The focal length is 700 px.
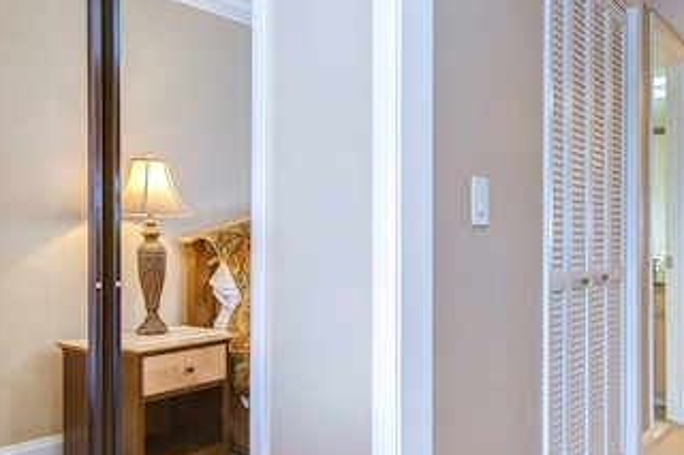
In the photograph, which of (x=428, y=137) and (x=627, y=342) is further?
(x=627, y=342)

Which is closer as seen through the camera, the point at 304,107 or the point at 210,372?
the point at 304,107

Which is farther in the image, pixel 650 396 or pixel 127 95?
pixel 650 396

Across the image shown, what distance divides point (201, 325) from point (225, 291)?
0.15 metres

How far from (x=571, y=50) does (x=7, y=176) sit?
2.05 metres

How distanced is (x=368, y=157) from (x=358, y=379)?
464 mm

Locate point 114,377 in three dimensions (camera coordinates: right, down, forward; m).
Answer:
(-0.69, 0.46, 2.18)

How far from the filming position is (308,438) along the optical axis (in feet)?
5.09

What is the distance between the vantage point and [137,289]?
222cm

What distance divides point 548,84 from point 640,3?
3.93ft

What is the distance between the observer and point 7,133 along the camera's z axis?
8.34ft

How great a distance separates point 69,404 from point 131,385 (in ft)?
1.14

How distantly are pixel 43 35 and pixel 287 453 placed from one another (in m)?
1.70

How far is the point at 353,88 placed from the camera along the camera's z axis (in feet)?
4.80

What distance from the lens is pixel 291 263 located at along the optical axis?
1580 mm

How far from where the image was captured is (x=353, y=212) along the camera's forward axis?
1467 mm

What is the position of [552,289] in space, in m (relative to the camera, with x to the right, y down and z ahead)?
(0.68, 0.20, 2.22)

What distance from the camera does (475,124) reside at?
176 centimetres

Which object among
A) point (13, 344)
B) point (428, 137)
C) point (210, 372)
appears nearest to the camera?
point (428, 137)

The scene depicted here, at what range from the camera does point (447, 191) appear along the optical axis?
1.64 meters

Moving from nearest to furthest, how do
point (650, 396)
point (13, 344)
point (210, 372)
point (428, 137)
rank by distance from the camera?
point (428, 137) < point (210, 372) < point (13, 344) < point (650, 396)

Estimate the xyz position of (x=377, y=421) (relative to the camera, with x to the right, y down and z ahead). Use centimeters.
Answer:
(7, 40, 143)

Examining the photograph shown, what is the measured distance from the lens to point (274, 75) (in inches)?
63.7
